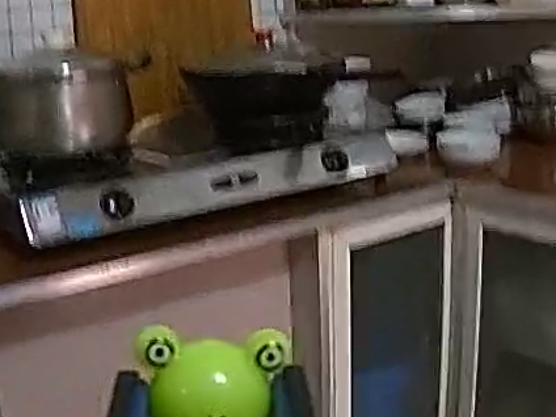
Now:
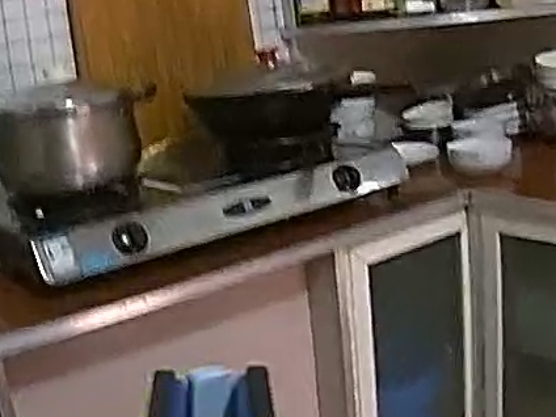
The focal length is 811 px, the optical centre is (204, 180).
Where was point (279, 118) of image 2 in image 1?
[272, 98]
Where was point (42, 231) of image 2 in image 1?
[31, 192]
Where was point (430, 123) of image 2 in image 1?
[422, 114]
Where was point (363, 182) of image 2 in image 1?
[351, 167]
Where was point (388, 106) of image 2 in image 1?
[381, 94]
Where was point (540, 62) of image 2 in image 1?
[535, 61]
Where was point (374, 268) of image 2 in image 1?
[356, 252]
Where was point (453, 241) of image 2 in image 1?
[436, 232]
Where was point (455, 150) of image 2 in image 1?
[445, 141]
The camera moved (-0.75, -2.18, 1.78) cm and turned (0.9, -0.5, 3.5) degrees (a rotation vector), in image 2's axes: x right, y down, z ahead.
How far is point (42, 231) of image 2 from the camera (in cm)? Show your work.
Match in image 1: (31, 192)
Lens distortion: small
With the camera's turn undone = (31, 192) rotated by (-0.9, 0.5, -3.5) degrees = (40, 215)
Shift in y = 215 - 231 = -16 px
Pixels from centre = 215 - 180 = 35 px
Depth = (focal length * move down - pixels from centre * move ahead) / shift = (811 * (-2.18) - 35 * 1.78) / (-16) = (-1767.98 - 62.3) / (-16) = -1830.28 / (-16) = 114.4 cm
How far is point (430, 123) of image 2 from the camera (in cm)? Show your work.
Match in image 1: (422, 114)
Lens distortion: too large to triangulate
Estimated depth ≈ 190.3 cm
